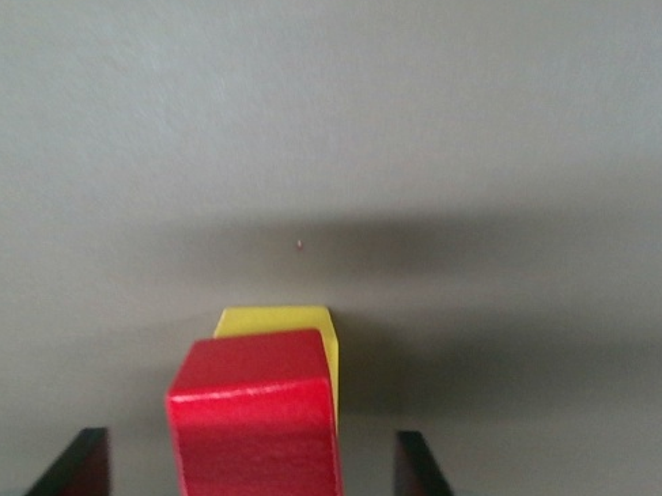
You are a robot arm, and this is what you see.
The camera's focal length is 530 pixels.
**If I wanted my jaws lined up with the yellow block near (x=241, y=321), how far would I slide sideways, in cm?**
left: 1.1

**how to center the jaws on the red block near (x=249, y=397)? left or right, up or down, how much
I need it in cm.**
left: 0.2, then up: 1.2

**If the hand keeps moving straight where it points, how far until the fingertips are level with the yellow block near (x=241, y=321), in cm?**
8.4

